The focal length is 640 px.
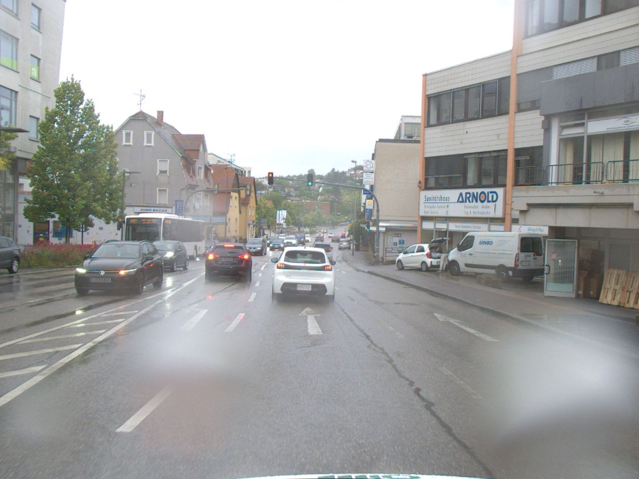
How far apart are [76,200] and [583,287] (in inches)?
1340

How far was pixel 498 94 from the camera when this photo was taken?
3485cm

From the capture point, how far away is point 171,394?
6.42 m

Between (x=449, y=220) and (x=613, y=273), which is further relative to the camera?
(x=449, y=220)

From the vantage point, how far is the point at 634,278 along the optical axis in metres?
22.0

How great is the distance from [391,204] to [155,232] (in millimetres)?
26545

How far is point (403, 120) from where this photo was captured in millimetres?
66145

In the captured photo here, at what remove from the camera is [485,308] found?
56.5 ft

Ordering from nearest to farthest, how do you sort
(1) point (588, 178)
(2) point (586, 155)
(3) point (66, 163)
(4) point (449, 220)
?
(1) point (588, 178) → (2) point (586, 155) → (4) point (449, 220) → (3) point (66, 163)

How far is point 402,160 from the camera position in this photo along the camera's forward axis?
6055 centimetres

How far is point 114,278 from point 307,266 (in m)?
5.70

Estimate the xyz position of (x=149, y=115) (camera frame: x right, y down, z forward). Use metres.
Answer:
(-18.22, -12.67, 69.52)

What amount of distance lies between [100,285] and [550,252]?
16.3 m

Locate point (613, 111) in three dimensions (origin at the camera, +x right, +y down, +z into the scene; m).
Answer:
(10.60, -4.41, 23.00)

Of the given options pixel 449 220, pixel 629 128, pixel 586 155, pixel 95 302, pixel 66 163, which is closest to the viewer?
pixel 95 302

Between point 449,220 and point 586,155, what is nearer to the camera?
point 586,155

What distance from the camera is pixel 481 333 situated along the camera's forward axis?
1225cm

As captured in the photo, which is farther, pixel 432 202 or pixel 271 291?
pixel 432 202

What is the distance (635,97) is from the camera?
21.4m

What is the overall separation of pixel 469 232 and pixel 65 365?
1052 inches

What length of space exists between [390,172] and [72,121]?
2845 centimetres

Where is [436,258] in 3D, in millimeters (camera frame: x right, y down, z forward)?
(6509, 1038, 35722)

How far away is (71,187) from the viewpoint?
148 feet
